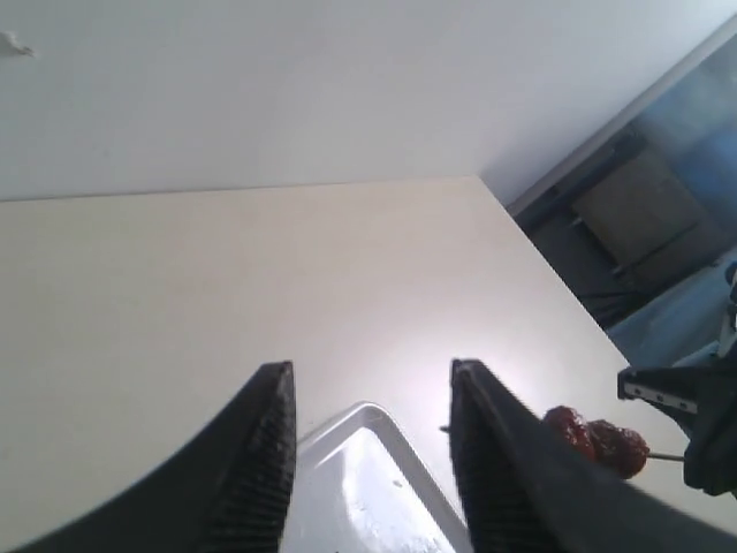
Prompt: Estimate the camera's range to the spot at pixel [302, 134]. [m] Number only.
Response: 0.546

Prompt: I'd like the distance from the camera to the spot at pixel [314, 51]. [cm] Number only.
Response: 44.4

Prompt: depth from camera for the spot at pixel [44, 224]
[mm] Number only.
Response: 387

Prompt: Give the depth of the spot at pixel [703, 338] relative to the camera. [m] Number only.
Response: 2.088

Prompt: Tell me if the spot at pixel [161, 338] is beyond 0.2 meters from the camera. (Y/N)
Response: Y

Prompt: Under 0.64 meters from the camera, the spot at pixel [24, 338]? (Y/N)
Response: Y

